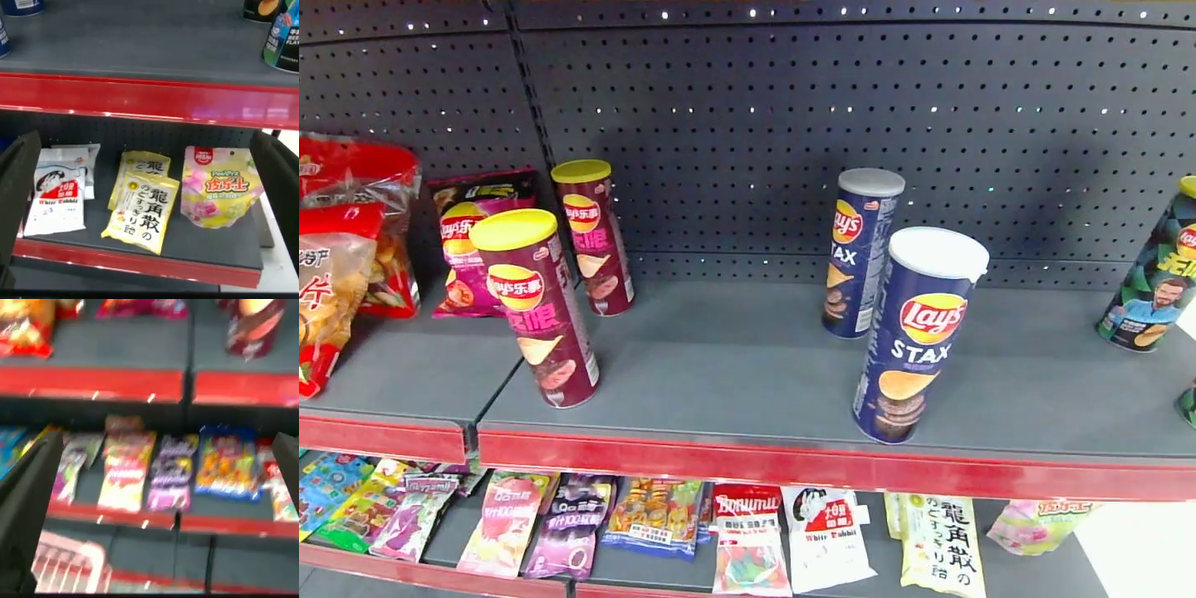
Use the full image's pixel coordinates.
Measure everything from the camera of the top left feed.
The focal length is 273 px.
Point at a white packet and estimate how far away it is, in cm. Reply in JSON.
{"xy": [57, 199], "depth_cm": 63.3}
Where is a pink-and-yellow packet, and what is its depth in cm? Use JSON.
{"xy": [223, 187], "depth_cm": 53.5}
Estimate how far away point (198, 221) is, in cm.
61.1
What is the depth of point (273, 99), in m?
0.259
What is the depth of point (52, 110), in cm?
28.9
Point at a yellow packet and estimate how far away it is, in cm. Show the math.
Location: (144, 203)
Edges: (116, 197), (170, 214)
Size in the image = √((170 - 116)² + (214 - 197)²) = 57 px
True size ≈ 12.9 cm
Distance = focal length × true size / size in the image = 273 × 12.9 / 57 = 61.8 cm
